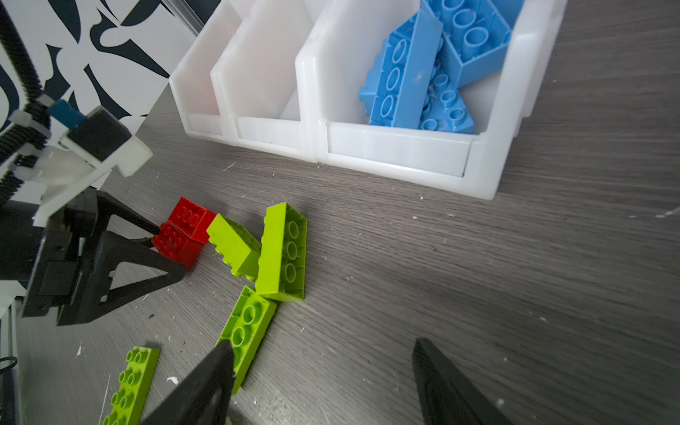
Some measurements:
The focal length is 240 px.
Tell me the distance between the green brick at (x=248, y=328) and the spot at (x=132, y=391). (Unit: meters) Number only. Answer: 0.138
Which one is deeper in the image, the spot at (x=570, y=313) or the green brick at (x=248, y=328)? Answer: green brick at (x=248, y=328)
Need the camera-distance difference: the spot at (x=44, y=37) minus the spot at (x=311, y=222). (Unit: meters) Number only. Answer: 0.273
